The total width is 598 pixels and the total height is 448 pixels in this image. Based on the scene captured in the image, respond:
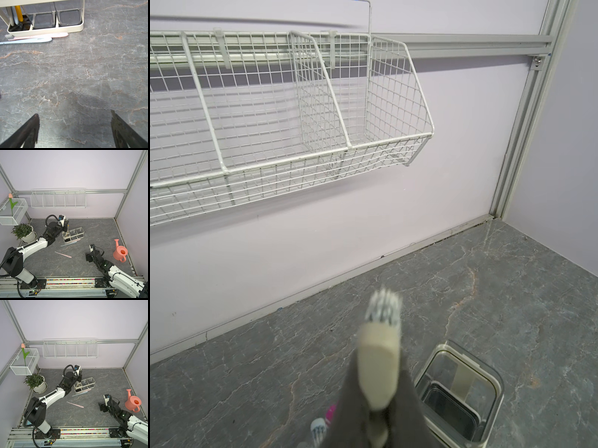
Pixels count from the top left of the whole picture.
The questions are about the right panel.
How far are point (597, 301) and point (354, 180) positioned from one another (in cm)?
50.9

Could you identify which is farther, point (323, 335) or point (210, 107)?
point (323, 335)

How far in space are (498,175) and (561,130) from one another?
16.6 centimetres

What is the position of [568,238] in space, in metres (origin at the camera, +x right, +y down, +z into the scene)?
(0.464, 0.032, 0.611)

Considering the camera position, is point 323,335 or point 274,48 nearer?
point 274,48

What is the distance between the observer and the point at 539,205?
25.62 inches

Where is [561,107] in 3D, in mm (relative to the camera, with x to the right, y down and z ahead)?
(418, -243, 564)

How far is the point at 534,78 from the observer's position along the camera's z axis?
57.4cm

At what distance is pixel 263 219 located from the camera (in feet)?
1.362

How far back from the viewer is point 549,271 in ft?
1.790

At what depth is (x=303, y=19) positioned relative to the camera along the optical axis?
1.023 feet

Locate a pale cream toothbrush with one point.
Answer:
(379,349)

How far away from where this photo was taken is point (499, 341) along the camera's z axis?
0.418 metres

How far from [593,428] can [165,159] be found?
2.054ft

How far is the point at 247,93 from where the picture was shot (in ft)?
1.050

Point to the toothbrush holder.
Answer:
[489, 391]

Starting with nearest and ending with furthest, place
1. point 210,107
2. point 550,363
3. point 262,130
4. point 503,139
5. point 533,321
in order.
point 210,107, point 262,130, point 550,363, point 533,321, point 503,139

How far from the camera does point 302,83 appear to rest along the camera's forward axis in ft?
1.071

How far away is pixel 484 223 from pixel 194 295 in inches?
26.10
